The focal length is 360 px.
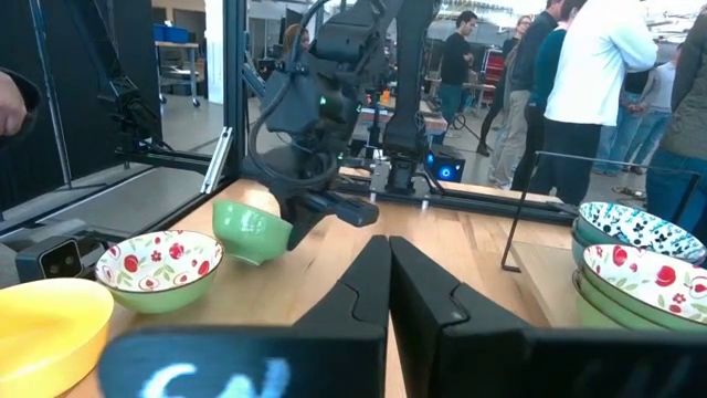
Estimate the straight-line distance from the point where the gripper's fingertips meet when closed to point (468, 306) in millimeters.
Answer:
45

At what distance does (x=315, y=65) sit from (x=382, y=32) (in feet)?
0.327

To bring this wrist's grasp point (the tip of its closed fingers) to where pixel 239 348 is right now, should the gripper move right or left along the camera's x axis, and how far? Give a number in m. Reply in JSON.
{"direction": "left", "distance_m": 0.021}

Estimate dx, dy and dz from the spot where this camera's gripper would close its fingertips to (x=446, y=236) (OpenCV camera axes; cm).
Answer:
(15.6, 4.7, 51.5)

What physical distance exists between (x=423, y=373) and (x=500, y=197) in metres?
0.791

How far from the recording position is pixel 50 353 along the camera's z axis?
12.10 inches

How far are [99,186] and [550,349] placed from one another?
3.063m

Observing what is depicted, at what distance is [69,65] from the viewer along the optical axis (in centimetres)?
237.9

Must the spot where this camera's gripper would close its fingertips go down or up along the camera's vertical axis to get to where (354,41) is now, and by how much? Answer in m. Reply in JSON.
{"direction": "up", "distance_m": 0.184}

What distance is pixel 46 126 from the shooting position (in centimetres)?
227.8

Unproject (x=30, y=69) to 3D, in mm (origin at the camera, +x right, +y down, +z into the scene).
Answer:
(-1926, -776, 2160)

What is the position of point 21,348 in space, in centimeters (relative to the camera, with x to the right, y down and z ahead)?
(-27.8, 12.7, 30.4)

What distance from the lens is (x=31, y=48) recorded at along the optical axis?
2155 mm

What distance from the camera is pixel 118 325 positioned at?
1.163 feet

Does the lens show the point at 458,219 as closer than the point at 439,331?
No

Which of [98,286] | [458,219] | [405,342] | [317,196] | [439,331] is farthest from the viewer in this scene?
[458,219]

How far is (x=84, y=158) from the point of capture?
2.562 meters

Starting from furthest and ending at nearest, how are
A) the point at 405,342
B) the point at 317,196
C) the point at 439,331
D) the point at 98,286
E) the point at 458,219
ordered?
the point at 458,219, the point at 317,196, the point at 98,286, the point at 405,342, the point at 439,331

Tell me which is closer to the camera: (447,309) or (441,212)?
(447,309)

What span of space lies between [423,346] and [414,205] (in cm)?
68.2

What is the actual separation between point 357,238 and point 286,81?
0.291 metres

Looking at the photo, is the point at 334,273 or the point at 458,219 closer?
the point at 334,273

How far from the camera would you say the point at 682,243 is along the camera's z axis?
15.87 inches

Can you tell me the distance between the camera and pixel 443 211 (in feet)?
2.391

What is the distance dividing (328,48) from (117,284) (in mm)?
324

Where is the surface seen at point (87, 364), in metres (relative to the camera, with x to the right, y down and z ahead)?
(-0.210, 0.133, 0.287)

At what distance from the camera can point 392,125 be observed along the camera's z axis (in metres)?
0.698
